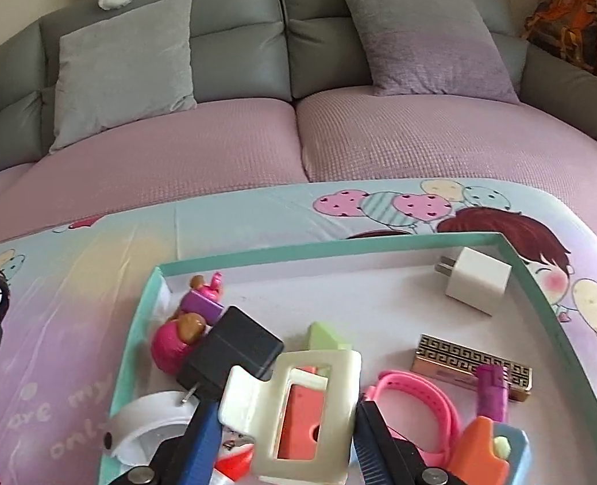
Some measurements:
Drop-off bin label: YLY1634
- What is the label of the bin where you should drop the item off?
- YLY1634
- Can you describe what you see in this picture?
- A teal-rimmed tray of small toys and household odds and ends sits on a table with a cartoon-print cover, with my gripper in front and a cushioned sofa behind.
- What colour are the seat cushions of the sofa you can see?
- The sofa's seat cushions are pink.
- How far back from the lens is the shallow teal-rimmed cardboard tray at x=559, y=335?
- About 0.189m.
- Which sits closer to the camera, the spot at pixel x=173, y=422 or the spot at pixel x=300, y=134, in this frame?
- That would be the spot at pixel x=173, y=422.
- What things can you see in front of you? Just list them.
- Sofa, pillows, tray, white plug adapter, pink band, black block, patterned bar, small toys
